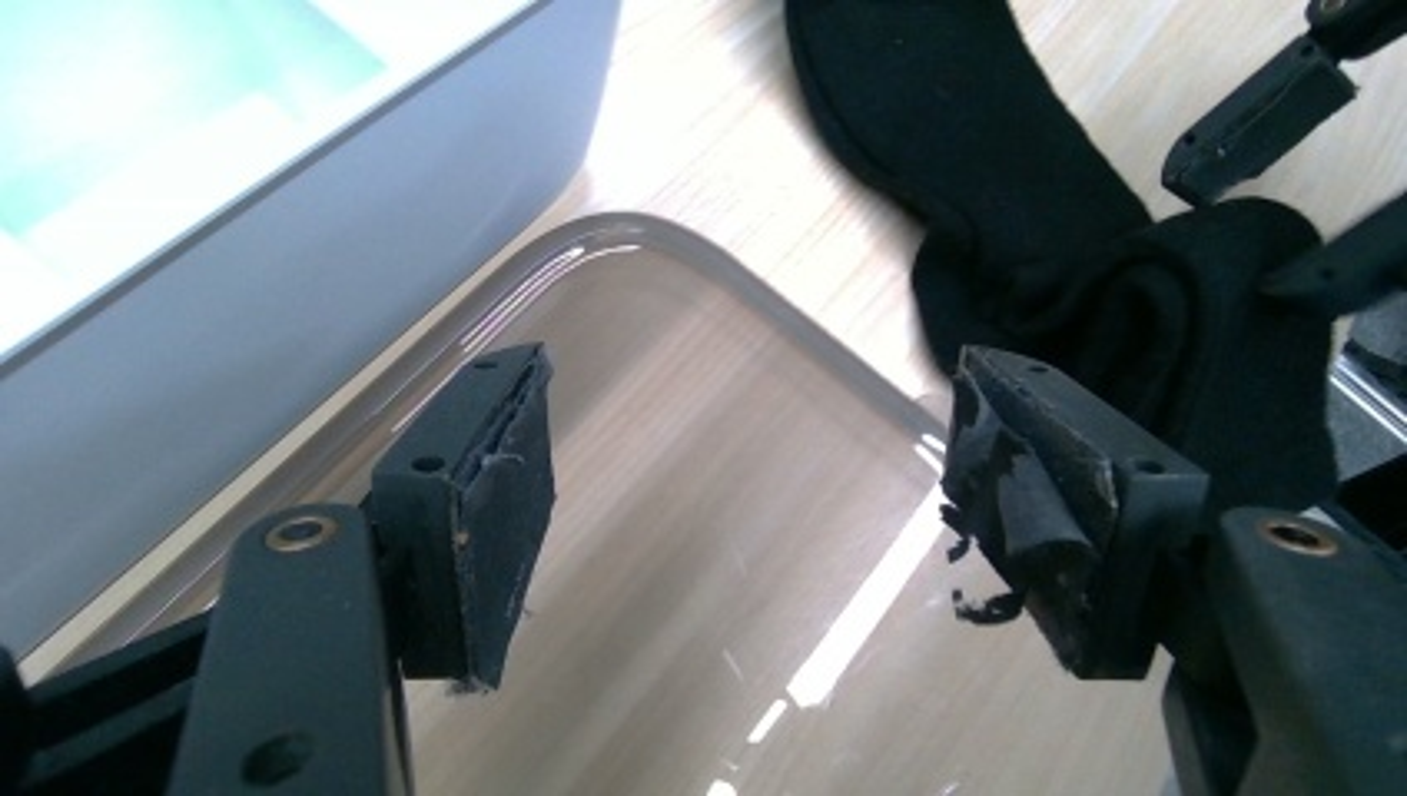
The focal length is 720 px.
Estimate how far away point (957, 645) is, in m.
0.17
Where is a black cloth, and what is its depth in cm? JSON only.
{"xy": [1083, 286], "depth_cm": 19.7}
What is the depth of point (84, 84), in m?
0.14
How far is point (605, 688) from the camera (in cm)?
14.8
